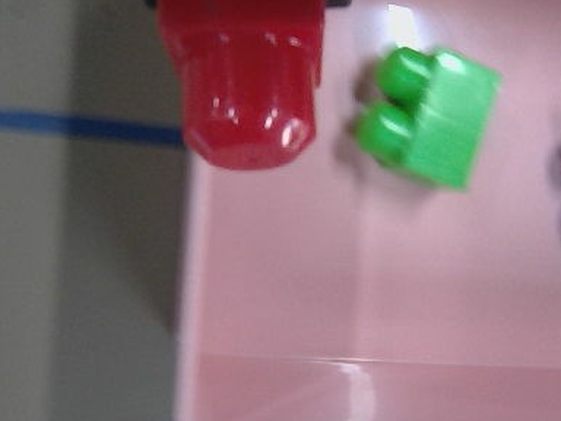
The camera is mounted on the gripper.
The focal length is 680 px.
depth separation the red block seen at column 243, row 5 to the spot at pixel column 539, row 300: 26.4 centimetres
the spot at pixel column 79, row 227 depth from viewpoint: 33.0 centimetres
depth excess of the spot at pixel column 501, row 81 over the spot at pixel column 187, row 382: 13.3 centimetres
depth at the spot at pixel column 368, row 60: 35.4 centimetres
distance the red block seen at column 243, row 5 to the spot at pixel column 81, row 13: 22.5 centimetres
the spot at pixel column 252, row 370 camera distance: 33.2 centimetres
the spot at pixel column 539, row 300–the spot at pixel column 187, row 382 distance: 23.6 centimetres
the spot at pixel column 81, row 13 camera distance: 32.4 centimetres
